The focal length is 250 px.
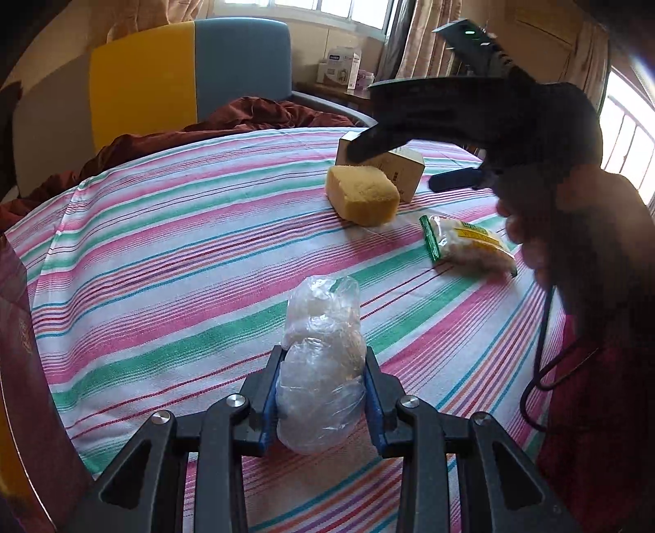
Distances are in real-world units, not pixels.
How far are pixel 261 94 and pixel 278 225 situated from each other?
0.847m

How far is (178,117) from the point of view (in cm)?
59.3

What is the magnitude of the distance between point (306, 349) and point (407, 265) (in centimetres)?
12.8

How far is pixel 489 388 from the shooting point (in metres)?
0.126

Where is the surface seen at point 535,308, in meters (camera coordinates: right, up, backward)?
(0.212, -0.022, -0.183)

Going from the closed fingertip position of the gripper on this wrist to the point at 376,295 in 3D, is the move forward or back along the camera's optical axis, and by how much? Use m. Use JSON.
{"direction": "forward", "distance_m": 0.035}

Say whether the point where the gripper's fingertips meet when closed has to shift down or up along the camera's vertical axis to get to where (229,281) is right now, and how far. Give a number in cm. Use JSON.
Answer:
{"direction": "up", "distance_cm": 3.8}

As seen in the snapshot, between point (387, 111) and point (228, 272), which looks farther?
point (228, 272)

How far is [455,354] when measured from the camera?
14.1 cm

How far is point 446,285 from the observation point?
18.2 cm

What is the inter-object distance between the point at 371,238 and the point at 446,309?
8.6cm

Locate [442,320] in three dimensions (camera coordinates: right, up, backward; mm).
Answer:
(83, -23, -159)

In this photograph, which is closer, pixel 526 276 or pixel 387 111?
pixel 387 111

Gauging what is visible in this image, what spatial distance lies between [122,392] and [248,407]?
0.277 ft

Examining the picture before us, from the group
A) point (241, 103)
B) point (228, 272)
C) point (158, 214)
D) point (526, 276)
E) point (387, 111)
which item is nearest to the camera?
point (387, 111)

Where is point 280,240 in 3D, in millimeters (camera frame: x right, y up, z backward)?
(-31, 35, -188)

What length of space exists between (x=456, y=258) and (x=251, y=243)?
0.169 m

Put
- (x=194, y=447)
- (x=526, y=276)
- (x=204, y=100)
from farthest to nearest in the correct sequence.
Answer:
1. (x=204, y=100)
2. (x=526, y=276)
3. (x=194, y=447)

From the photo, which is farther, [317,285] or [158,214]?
[158,214]

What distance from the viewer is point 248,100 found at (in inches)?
18.00

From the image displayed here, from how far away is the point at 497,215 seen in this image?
0.307 meters

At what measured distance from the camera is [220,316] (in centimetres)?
13.6

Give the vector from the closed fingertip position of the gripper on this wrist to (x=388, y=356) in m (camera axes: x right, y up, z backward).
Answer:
(0.038, -0.005, -0.005)

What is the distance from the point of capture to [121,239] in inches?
6.37

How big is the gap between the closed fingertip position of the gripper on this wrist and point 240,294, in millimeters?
60

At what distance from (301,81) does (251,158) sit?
111.5cm

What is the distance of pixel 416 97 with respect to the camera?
0.094 m
